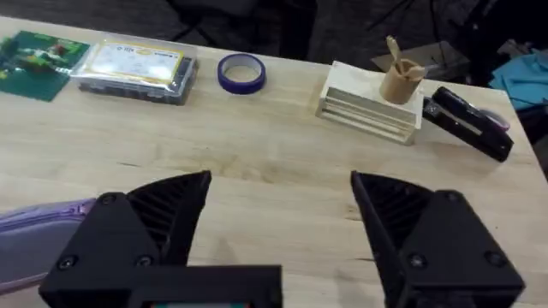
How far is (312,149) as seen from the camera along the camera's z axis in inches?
22.08

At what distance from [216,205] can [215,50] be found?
1.216 ft

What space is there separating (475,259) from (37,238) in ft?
1.388

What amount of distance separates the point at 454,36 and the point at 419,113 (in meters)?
2.321

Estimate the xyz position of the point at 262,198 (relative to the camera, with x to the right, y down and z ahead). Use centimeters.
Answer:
(-2.4, 7.7, 49.6)

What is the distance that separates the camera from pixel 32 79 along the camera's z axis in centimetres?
58.1

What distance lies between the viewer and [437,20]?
2.525 m

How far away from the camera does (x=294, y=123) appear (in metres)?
0.591

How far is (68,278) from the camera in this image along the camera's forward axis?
0.335ft

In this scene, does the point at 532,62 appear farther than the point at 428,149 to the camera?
Yes

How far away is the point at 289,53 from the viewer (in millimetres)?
1720

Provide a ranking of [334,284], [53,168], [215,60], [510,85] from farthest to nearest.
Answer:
1. [510,85]
2. [215,60]
3. [53,168]
4. [334,284]

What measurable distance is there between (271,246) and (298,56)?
4.742 ft

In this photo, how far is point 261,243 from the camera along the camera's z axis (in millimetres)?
456

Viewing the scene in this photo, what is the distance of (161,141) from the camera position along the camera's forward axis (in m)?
0.536

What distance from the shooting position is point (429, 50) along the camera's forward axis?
220.5 cm

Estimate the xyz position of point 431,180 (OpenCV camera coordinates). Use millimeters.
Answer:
(269, 54, 548)

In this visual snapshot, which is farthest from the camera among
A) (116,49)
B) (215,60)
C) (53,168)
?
(215,60)

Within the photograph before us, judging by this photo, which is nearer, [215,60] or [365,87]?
[365,87]

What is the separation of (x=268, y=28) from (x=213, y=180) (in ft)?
6.634

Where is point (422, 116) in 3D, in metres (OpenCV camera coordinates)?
(0.293, -0.066, 0.632)

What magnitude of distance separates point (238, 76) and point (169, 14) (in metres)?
1.980

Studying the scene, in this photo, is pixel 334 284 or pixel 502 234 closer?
pixel 334 284
